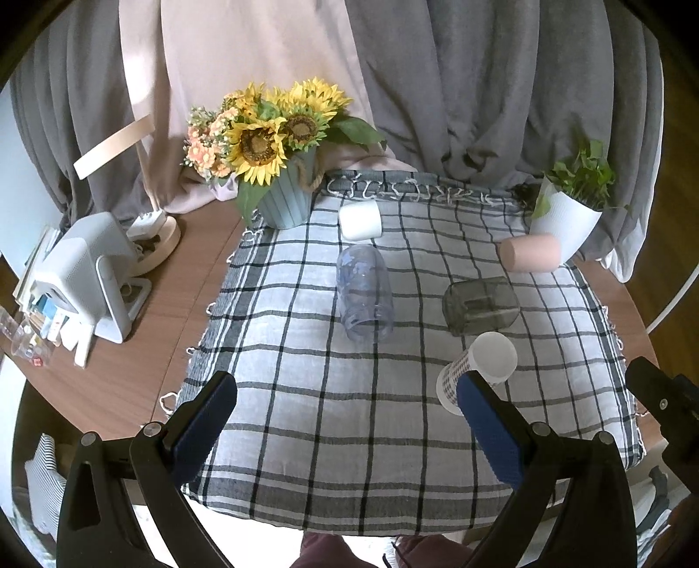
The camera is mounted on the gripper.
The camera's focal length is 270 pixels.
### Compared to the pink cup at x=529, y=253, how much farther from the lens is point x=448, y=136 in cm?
Approximately 7.3 cm.

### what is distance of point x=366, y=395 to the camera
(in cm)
Approximately 29.9 cm.

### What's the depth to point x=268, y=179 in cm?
Approximately 32.9 cm.

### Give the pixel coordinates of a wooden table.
x=144, y=349

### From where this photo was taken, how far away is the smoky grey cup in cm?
Approximately 31.8 cm.

